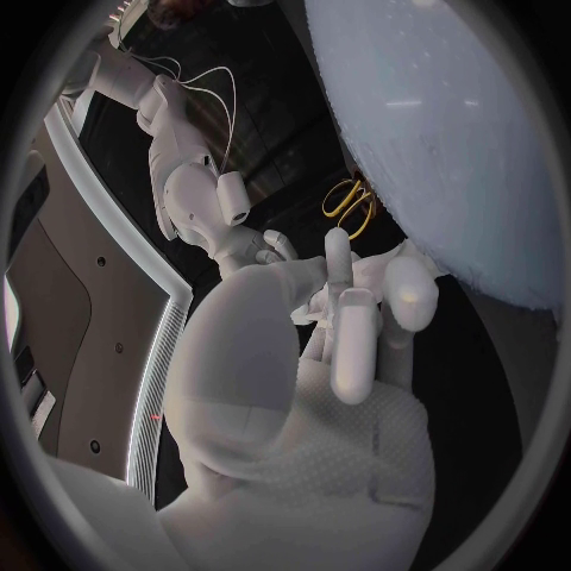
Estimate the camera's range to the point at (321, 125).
Roughly 760 mm.
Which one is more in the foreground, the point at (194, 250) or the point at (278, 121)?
The point at (278, 121).
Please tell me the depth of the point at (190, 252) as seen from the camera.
Roughly 1276 mm.
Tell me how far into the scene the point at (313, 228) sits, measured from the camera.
Roughly 814 mm.
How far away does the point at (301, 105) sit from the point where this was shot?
Roughly 692 mm.
